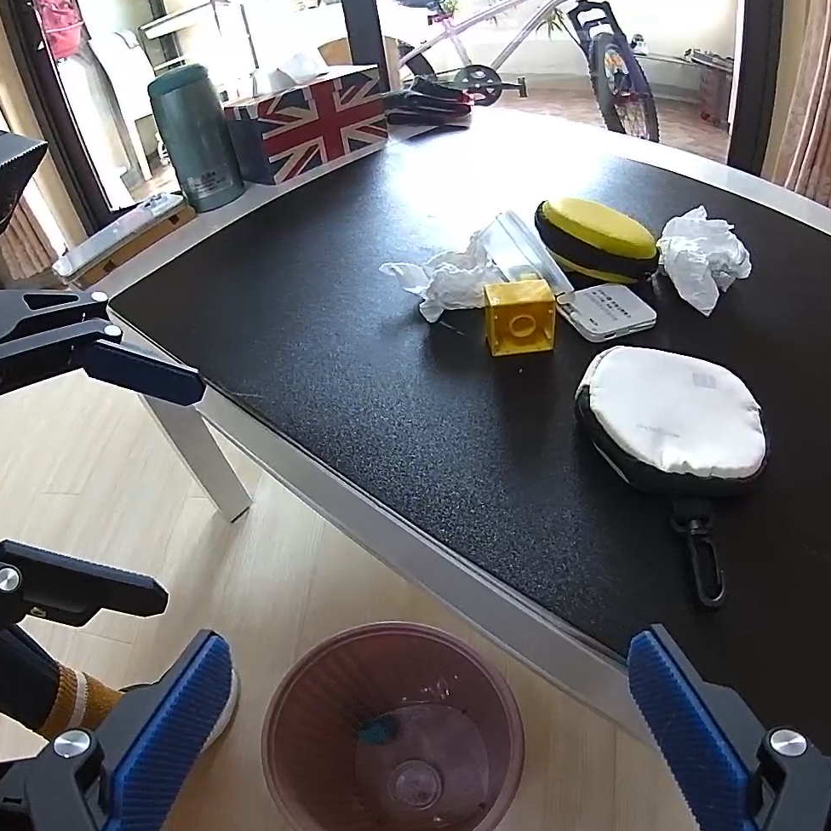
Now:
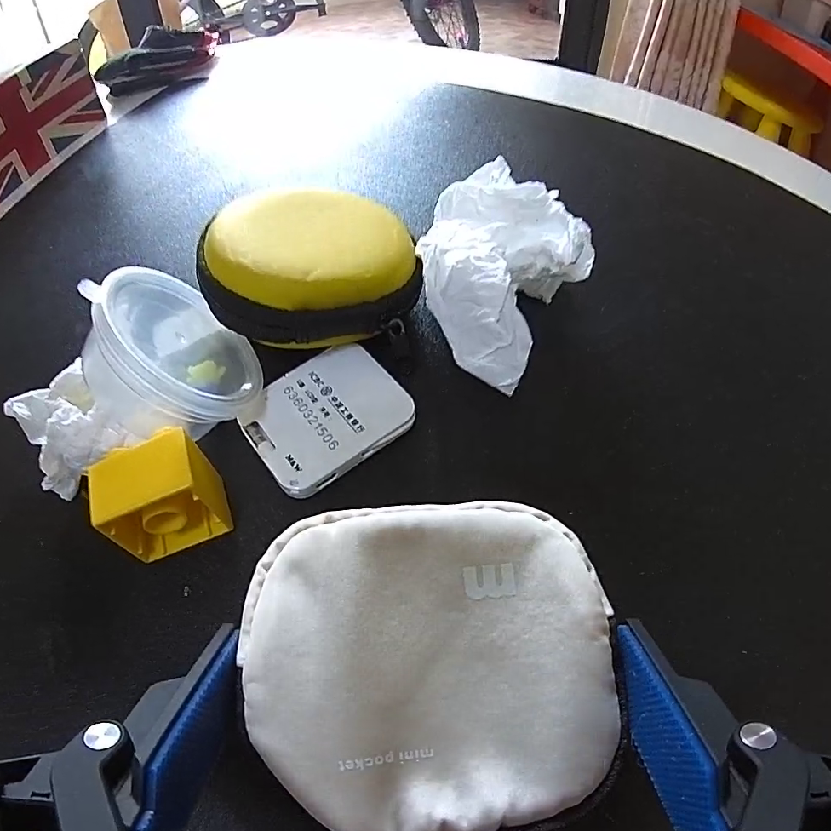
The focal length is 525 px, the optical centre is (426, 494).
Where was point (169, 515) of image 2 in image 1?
[527, 322]
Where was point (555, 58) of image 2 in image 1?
[725, 162]
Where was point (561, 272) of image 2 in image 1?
[733, 270]
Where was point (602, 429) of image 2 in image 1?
[754, 349]
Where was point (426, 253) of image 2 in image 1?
[663, 245]
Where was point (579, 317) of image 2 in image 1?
[741, 301]
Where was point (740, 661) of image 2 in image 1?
out of view
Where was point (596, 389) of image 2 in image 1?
[750, 333]
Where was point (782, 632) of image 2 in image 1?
out of view
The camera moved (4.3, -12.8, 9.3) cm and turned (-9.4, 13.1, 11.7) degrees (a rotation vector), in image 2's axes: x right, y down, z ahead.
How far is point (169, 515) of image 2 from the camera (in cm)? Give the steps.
In image 1: (527, 322)
Lens distortion: too large to triangulate
Depth by eye: about 13.3 cm
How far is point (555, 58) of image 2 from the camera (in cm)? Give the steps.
In image 1: (725, 162)
Lens distortion: too large to triangulate
Depth by eye: about 100.4 cm
